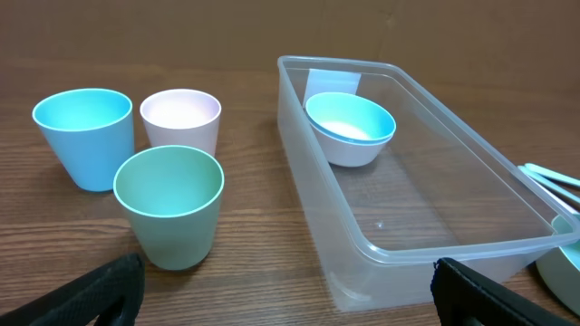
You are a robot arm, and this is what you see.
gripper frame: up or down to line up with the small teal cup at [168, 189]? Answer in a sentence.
For pointing at the small teal cup at [168, 189], the required vertical shift in the gripper's own frame is down.
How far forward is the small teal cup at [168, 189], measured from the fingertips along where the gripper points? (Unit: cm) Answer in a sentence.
The gripper's remaining advance to be level with the small teal cup at [168, 189] is 15.5 cm.
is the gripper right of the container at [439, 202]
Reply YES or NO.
NO.
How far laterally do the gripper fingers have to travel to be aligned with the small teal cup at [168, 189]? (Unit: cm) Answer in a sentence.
The lateral shift required before the jaws line up with the small teal cup at [168, 189] is 11.0 cm left.
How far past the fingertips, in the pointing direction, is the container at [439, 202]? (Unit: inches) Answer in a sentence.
Depth-wise, along the approach, the container at [439, 202] lies in front of the fingers by 8.8 in.
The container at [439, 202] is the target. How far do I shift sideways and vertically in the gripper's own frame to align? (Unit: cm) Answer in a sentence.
To center the container at [439, 202] on the tool axis, the gripper moves 17.8 cm right and 12.4 cm down.
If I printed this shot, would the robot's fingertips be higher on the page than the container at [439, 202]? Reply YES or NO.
NO.
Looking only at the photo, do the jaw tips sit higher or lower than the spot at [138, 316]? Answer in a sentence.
The jaw tips are higher in the photo.
